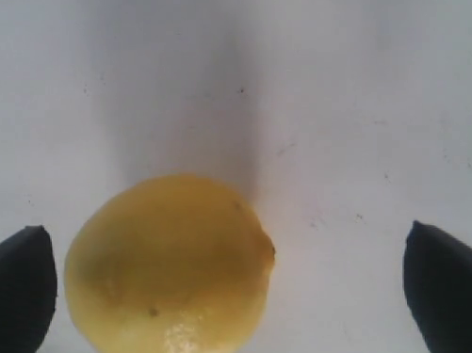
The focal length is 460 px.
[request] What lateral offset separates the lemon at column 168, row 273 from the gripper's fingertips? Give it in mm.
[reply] left 16
